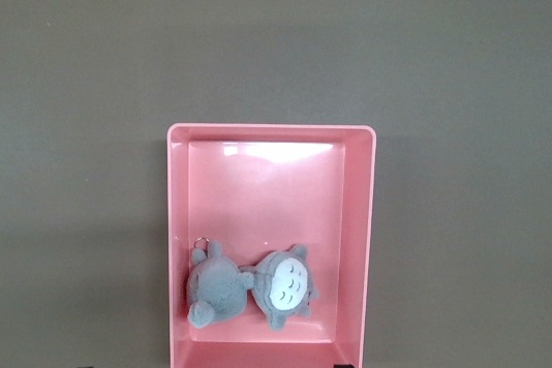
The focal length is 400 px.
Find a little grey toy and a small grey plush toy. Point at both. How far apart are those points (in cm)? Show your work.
Little grey toy: pixel (283, 287), depth ≈ 51.3 cm
Small grey plush toy: pixel (219, 286), depth ≈ 51.6 cm
Offset across the image ≈ 8.2 cm
Depth offset = 51.6 − 51.3 = 0.3 cm
Straight-line distance = √(offset across the image² + depth offset²) = √(8.2² + 0.3²) = 8.2 cm
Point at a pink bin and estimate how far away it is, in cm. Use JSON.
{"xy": [263, 189], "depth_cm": 56.2}
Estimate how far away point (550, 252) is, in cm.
57.1
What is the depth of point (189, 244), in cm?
57.8
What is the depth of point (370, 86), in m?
0.535
